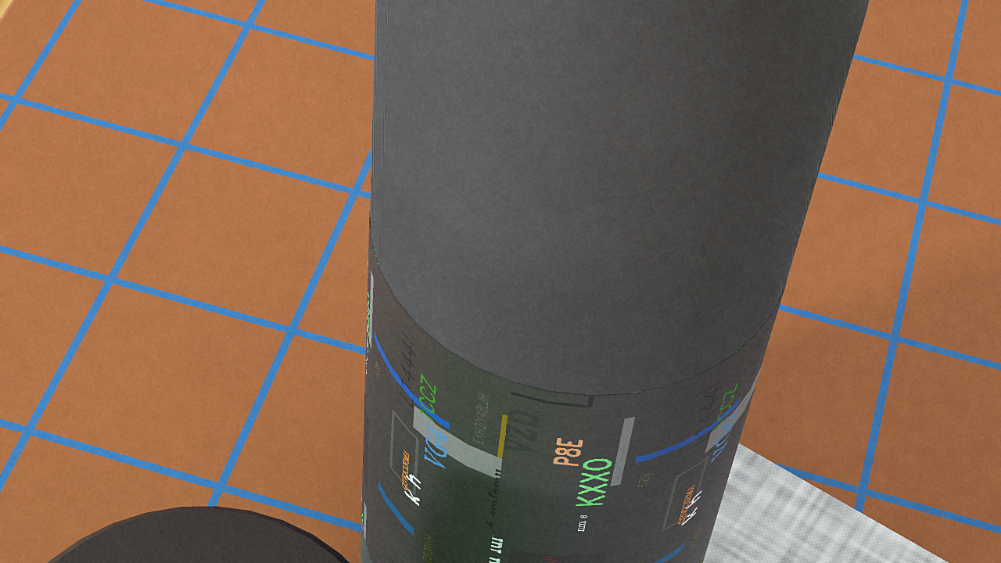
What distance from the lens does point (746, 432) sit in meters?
0.567

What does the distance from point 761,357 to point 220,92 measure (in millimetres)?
276

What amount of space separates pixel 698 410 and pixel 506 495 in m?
0.046

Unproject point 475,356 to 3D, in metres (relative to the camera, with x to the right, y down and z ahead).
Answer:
(-0.005, 0.015, 0.382)

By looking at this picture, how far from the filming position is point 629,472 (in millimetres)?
407

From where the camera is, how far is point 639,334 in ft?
1.205

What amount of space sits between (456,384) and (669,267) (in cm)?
6.1

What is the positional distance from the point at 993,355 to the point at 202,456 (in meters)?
0.237

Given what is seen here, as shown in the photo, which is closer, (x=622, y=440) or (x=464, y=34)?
(x=464, y=34)

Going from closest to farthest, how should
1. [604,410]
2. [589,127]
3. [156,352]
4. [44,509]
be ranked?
[589,127], [604,410], [44,509], [156,352]

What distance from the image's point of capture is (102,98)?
630 mm

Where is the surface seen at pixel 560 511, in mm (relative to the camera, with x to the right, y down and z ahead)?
(13, 49, 415)

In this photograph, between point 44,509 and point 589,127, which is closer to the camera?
point 589,127

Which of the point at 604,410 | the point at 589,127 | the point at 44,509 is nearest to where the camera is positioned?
the point at 589,127

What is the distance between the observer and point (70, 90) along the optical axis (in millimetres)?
632

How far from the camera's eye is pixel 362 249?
1.967 feet

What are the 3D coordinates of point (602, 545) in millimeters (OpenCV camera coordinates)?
(22, 58, 428)

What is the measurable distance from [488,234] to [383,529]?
0.437 ft

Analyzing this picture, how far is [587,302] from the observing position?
0.359m

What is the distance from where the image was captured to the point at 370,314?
1.376 ft

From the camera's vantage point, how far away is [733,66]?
32.0cm

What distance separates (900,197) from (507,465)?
26.4cm

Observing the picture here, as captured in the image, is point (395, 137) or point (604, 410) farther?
point (604, 410)
